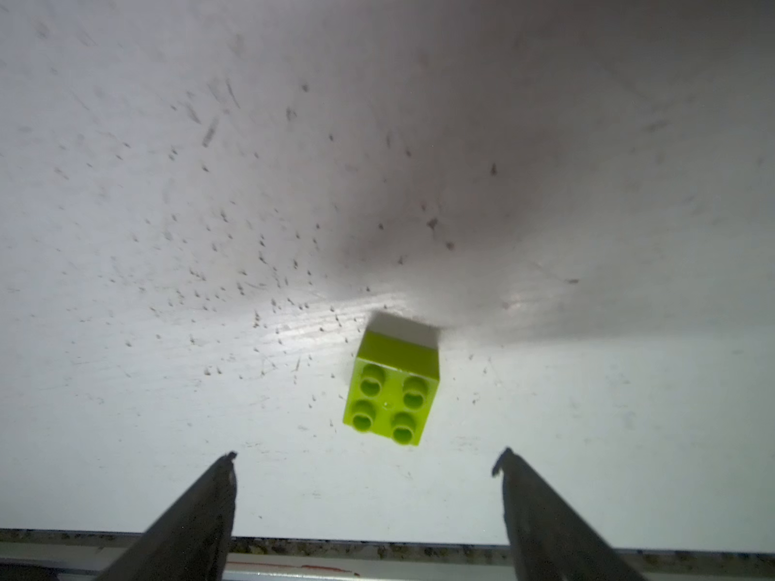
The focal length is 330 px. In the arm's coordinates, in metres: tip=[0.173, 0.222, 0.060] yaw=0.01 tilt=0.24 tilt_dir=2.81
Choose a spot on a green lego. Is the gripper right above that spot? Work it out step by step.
Green lego: pixel (395, 372)
Where the gripper would land: (386, 392)
Offset right in the picture: about 0.003 m
Offset up in the picture: about 0.009 m
Picture right, in the arm's axes = (cos(yaw), sin(yaw)) = (cos(0.01), sin(0.01)) = (1.000, 0.010)
Picture up, in the arm's axes = (-sin(yaw), cos(yaw)) = (-0.010, 1.000)
Move = offset right * picture right + offset up * picture up = 0.003 * (1.000, 0.010) + 0.009 * (-0.010, 1.000) = (0.003, 0.009) m
New position = tip + move = (0.173, 0.222) + (0.003, 0.009) = (0.176, 0.231) m
Length of the move = sqrt(0.003^2 + 0.009^2) = 0.009 m
Lined up (within 0.02 m)? 0.009 < 0.02, so yes
